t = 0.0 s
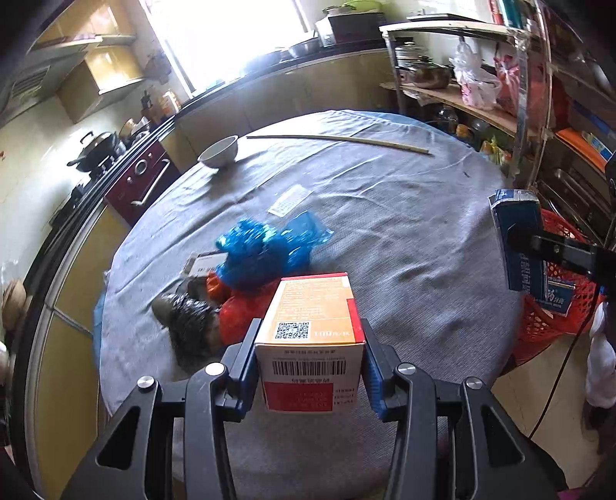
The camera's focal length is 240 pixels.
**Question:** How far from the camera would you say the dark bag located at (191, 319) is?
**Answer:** 23.2 centimetres

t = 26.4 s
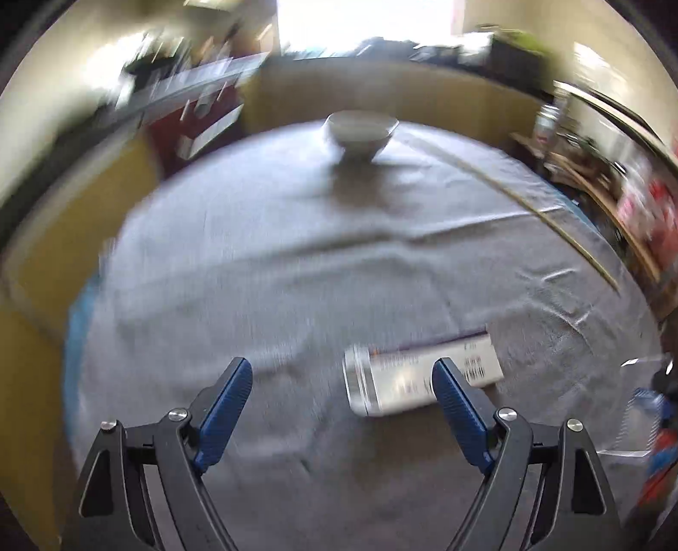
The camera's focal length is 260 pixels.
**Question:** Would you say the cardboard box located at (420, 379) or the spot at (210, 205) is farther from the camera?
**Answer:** The spot at (210, 205)

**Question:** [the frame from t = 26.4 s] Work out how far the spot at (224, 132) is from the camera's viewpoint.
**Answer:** 75.6 centimetres

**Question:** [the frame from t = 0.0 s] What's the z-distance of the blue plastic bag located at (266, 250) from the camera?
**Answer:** 21.2 centimetres

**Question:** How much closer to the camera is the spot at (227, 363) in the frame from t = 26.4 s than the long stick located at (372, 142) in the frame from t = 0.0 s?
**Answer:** 21.8 centimetres

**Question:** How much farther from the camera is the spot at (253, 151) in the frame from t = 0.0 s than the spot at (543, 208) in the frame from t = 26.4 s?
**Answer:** 21.2 centimetres

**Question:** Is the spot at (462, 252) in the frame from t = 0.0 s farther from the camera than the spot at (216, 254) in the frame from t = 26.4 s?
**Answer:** Nope

